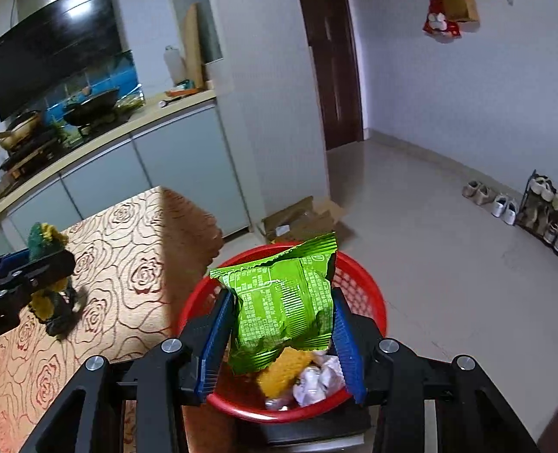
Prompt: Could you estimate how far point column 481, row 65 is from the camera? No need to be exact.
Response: Around 101 cm.

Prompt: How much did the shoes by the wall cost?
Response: I can't tell what the shoes cost from a photo.

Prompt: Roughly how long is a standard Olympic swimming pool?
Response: 50 metres

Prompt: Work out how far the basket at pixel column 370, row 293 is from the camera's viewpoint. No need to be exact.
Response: Around 25 cm.

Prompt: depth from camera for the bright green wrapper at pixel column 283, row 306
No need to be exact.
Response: Around 10 cm.

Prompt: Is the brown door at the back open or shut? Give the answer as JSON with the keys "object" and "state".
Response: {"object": "brown door", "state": "shut"}

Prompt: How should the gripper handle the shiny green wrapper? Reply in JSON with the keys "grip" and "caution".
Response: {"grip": "pinch it gently from both sides", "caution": "it is thin and slippery, so avoid squeezing hard or tearing it"}

